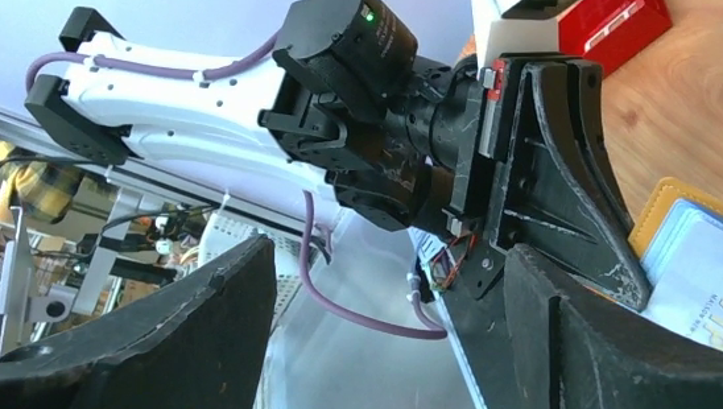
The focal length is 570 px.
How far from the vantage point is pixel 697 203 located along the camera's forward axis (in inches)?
8.99

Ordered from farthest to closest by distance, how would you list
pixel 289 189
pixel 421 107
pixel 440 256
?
pixel 289 189 → pixel 440 256 → pixel 421 107

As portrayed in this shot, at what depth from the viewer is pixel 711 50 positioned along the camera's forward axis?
0.365 metres

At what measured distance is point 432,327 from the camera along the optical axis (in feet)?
1.768

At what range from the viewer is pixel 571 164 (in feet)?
0.859

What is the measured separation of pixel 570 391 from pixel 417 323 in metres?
0.514

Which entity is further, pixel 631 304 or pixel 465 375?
pixel 465 375

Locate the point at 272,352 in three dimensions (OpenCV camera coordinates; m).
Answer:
(-0.144, 0.246, 0.967)

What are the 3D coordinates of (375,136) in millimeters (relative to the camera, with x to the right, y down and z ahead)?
(11, -47, 392)

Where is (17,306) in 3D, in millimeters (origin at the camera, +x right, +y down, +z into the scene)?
(-415, 123, 728)

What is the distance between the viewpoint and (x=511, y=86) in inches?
10.33

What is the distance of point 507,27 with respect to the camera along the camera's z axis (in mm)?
267

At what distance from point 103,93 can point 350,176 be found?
0.657 ft

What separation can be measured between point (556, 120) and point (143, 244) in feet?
4.283

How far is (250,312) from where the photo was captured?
0.128 meters

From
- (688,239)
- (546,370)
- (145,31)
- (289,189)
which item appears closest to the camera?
(546,370)

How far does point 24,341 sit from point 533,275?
88.0 cm

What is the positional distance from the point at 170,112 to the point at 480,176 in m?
0.266

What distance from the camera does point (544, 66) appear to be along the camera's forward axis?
0.256m

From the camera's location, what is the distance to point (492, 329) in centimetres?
47.0

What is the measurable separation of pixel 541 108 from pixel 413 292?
376mm

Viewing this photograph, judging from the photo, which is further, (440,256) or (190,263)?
(190,263)
